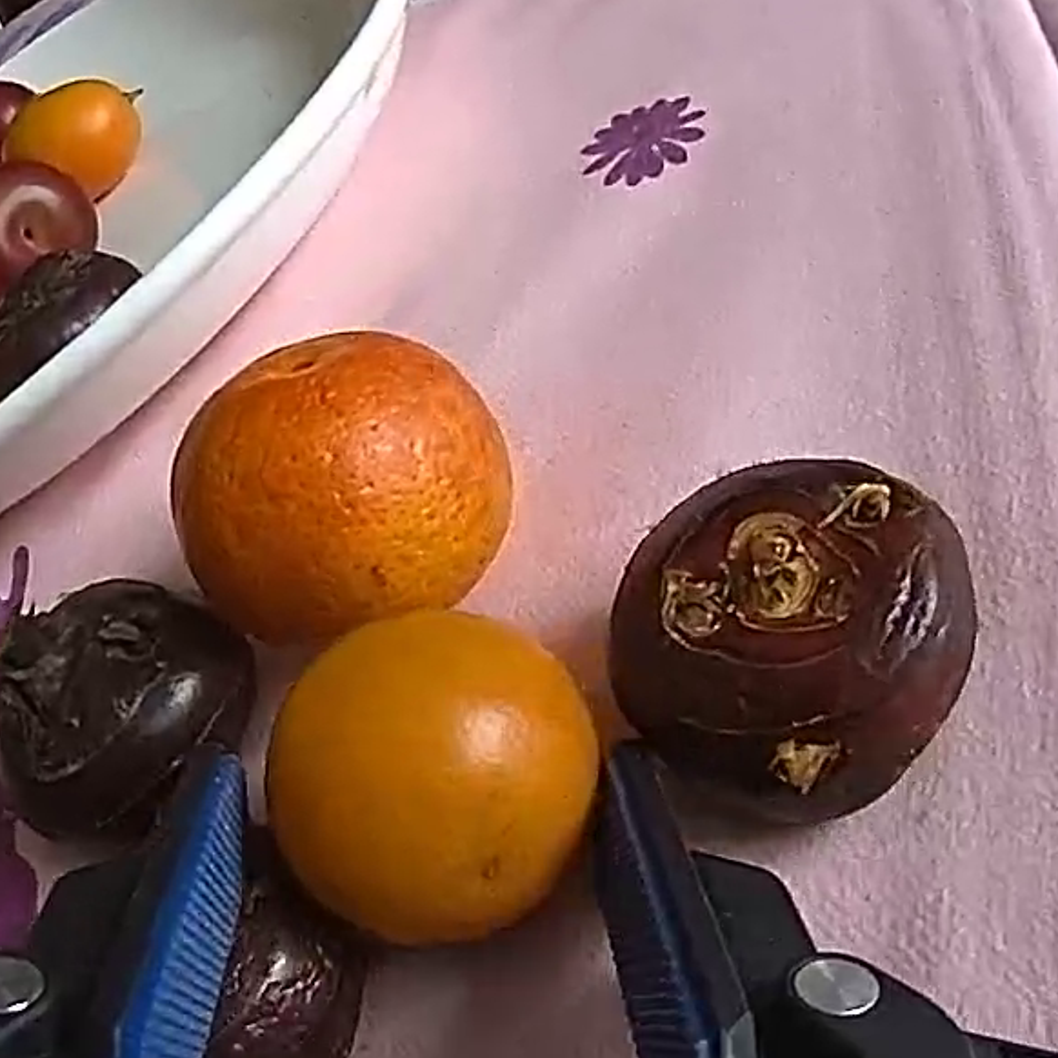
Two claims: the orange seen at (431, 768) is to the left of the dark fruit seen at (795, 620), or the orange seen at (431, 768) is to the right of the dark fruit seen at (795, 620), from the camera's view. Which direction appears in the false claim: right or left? Right.
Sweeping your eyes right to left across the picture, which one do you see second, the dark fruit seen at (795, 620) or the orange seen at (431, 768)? The orange.
